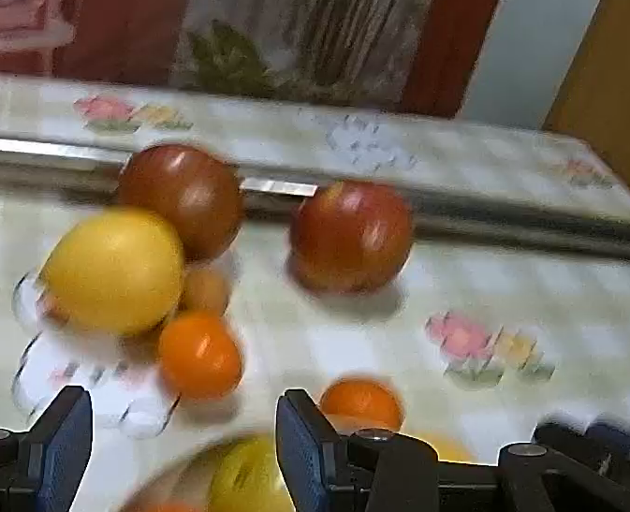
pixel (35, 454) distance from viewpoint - 9.5 cm
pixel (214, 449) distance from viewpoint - 23.9 cm
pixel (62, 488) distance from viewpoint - 9.9 cm
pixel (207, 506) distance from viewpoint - 22.3 cm
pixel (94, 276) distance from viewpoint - 26.9 cm
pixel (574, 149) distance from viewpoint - 67.8 cm
